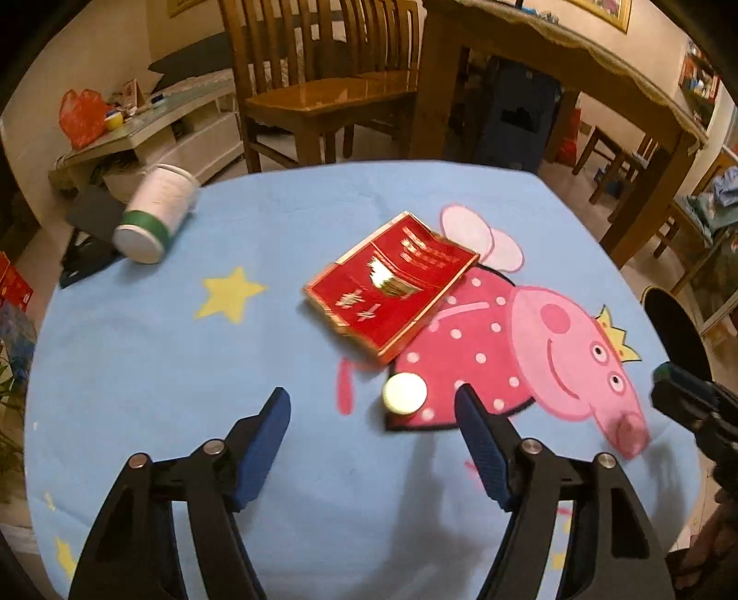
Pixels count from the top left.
### Depth to the point at (480, 192), please.
a. 19 in
b. 69 in
c. 10 in
d. 36 in
c.

### Estimate the distance from the camera to the point at (208, 304).
a. 15 in
b. 33 in
c. 3 in
d. 7 in
d.

### How far is the point at (560, 311) from me, looking through this camera?
a. 16 in
b. 33 in
c. 7 in
c.

### Not the pixel distance, the real one: how far is the point at (560, 311) from the point at (425, 285)?
a. 8 in
b. 5 in
c. 3 in
b.

### How far is the point at (384, 350) from me, looking through this camera?
a. 9 in
b. 6 in
b.

### Which object, the point at (311, 557) or the point at (206, 401), has more distance to the camera?
a. the point at (311, 557)
b. the point at (206, 401)
b.

### Report the depth value at the point at (425, 285).
a. 6 in
b. 3 in
a.

